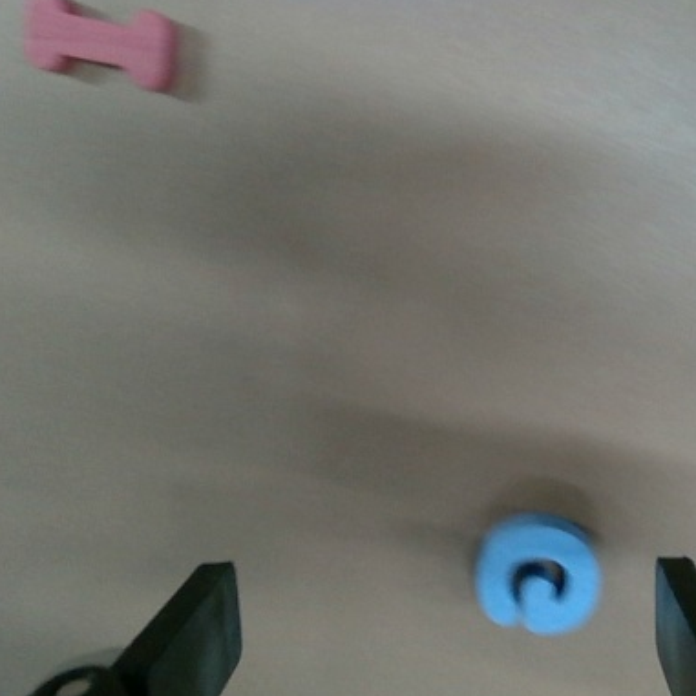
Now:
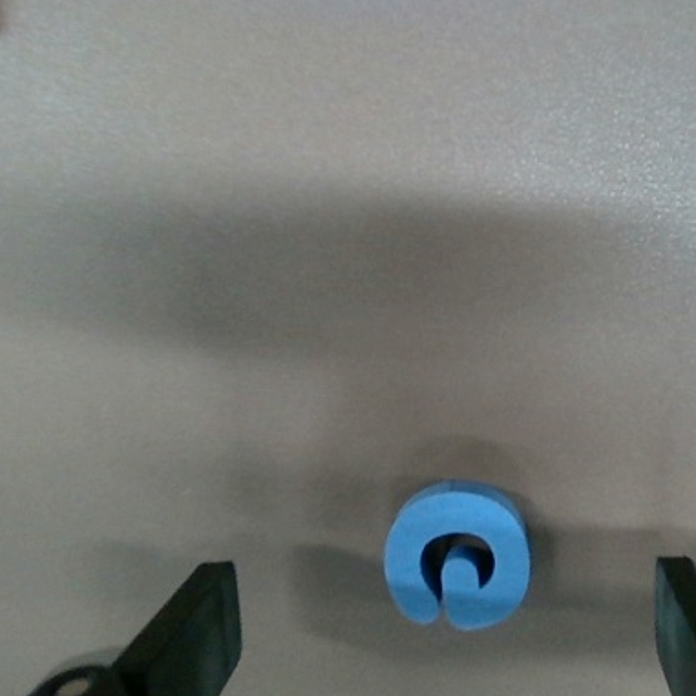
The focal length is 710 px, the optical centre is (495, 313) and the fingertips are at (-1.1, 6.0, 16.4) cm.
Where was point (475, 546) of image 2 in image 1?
[551, 569]
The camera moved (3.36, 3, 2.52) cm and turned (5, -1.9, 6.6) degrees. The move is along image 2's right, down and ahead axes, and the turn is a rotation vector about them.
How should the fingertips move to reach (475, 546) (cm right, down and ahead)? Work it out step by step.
Match in image 1: (551, 569)
Lens distortion: small
With the camera's turn undone = (551, 569) rotated by (-5, 1.9, -6.6) degrees = (611, 633)
Parallax in x = 611 - 475 = 136 px
Pixels from centre = 611 - 495 = 116 px
Depth = (focal length * move right - pixels from centre * move ahead) / parallax = (710 * 3.36 - 116 * 2.52) / 136 = (2385.6 - 292.32) / 136 = 2093.28 / 136 = 15.4 cm
Right of the camera = (x - centre x) * depth / focal length = (475 - 495) * 15.4 / 710 = -0.4 cm
Down from the camera = (y - centre y) * depth / focal length = (546 - 313) * 15.4 / 710 = 5.1 cm
Offset = (right, down, depth) - fingertips = (-0.4, 5.1, 15.4) - (-1.1, 6.0, 16.4) = (0.7, -0.9, -1.0) cm
If I closed now, would that point be between the fingertips? yes
